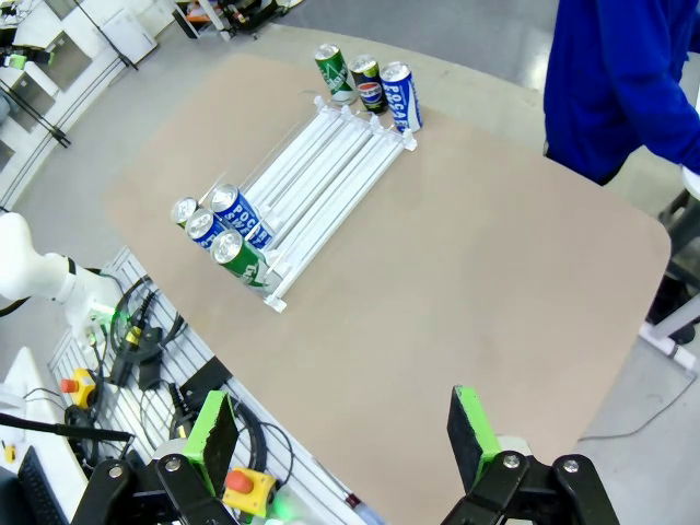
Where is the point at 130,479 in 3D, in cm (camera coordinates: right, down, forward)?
(-5.8, 5.5, 8.3)

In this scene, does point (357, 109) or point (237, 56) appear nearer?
point (357, 109)

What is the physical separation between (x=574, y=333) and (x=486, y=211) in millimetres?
230

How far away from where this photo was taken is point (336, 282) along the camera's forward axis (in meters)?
0.622

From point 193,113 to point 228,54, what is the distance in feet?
7.128

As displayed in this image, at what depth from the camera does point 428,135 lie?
0.681 meters

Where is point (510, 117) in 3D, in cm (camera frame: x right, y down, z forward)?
(76.9, -74.1, 171.5)

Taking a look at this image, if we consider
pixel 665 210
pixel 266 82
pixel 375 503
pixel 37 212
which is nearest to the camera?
pixel 375 503

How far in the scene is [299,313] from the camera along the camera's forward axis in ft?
2.032

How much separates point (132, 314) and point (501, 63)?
6.864 ft

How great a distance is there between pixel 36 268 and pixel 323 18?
2629 mm

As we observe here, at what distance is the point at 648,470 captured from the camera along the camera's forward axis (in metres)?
1.001

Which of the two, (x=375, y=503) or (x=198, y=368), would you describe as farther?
(x=198, y=368)

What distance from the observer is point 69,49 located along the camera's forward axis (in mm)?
2729

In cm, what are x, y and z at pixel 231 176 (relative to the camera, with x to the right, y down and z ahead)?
(-25.0, -19.8, 79.3)

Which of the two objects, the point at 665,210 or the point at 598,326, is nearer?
the point at 598,326

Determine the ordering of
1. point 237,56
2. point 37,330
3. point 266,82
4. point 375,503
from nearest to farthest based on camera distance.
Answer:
1. point 375,503
2. point 266,82
3. point 237,56
4. point 37,330

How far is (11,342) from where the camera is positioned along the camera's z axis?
2258mm

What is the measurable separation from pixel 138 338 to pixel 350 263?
1.968ft

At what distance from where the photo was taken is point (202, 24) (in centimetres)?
296.5

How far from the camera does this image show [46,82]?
273.7 cm

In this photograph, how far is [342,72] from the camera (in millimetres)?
697

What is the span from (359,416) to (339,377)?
63mm
